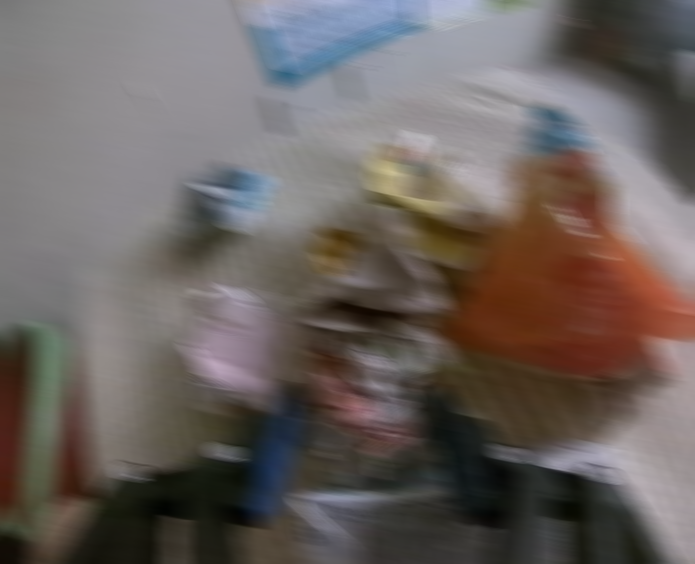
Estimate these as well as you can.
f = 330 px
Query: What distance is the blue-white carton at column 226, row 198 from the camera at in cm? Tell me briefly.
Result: Maybe 21.7 cm.
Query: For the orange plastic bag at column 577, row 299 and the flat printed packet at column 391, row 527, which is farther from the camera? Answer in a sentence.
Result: I'd go with the orange plastic bag.
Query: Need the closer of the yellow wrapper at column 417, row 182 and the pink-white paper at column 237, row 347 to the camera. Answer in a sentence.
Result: The nearer one is the pink-white paper.
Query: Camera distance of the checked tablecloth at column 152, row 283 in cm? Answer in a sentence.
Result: That's 23.2 cm.
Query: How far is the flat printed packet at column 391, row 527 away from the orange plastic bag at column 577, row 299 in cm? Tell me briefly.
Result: 11.1 cm or so.
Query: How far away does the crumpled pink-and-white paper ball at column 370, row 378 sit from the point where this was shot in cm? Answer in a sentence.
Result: The crumpled pink-and-white paper ball at column 370, row 378 sits about 10.2 cm away.
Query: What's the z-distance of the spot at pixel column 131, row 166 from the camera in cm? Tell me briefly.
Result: Roughly 37.8 cm.
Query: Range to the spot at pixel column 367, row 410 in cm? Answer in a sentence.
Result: It's about 9.9 cm away.
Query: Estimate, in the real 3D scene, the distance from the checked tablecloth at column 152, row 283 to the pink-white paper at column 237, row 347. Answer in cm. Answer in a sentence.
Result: It's about 13.3 cm.
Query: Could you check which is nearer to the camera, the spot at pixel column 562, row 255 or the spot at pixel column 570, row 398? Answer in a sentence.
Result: The spot at pixel column 562, row 255 is in front.
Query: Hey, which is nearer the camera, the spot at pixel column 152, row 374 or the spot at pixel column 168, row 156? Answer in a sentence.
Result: The spot at pixel column 152, row 374 is the nearer one.
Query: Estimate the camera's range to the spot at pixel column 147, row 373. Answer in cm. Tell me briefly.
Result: Maybe 19.1 cm.
